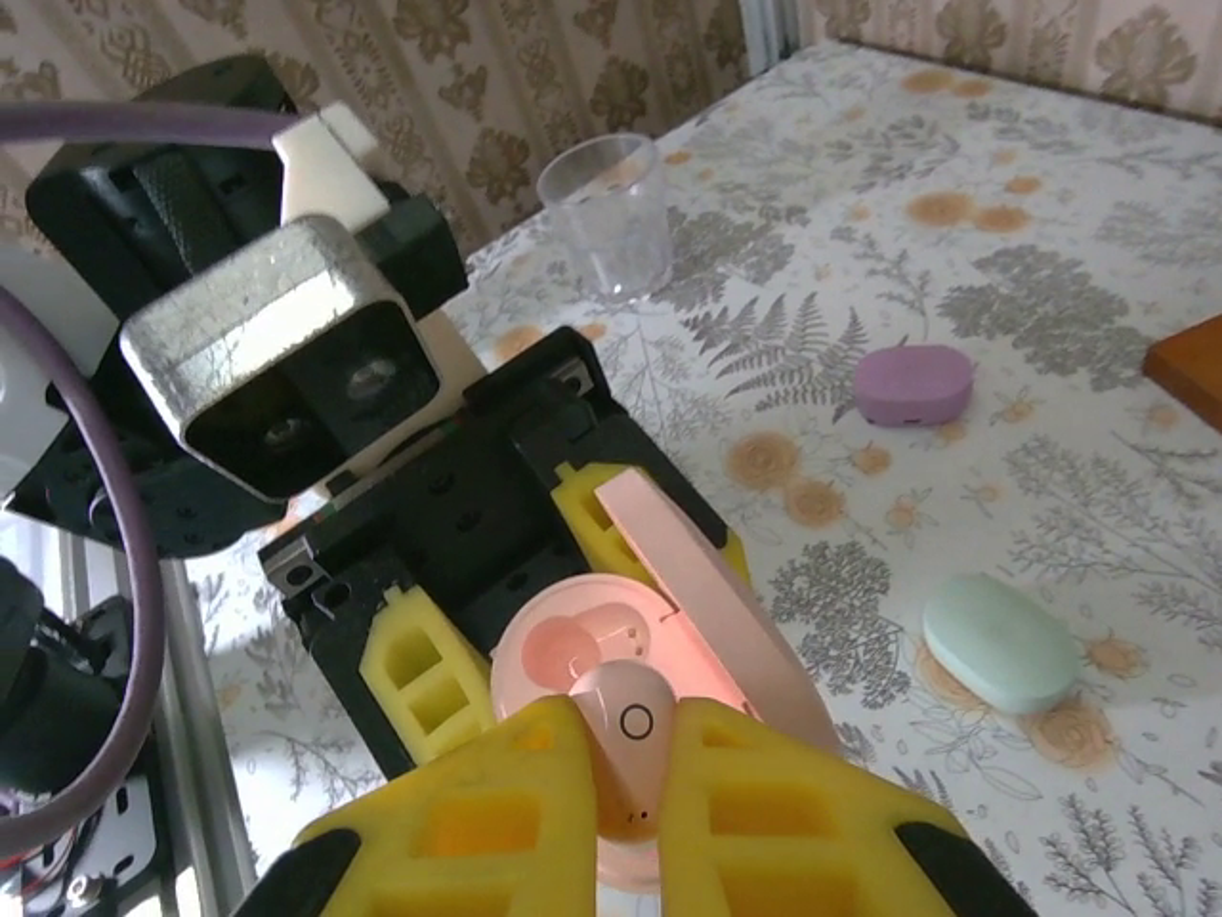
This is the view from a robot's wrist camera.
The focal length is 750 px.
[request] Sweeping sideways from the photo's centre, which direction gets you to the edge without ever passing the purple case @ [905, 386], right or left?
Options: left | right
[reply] left
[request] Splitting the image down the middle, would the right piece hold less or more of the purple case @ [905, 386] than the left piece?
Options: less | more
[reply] more
